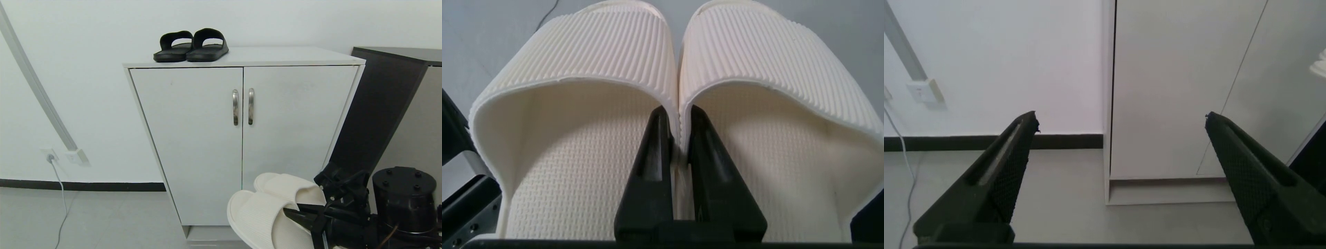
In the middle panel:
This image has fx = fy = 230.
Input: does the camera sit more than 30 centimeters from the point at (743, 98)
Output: nope
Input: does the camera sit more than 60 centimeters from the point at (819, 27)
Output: nope
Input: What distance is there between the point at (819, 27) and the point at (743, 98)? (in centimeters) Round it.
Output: 34 centimeters
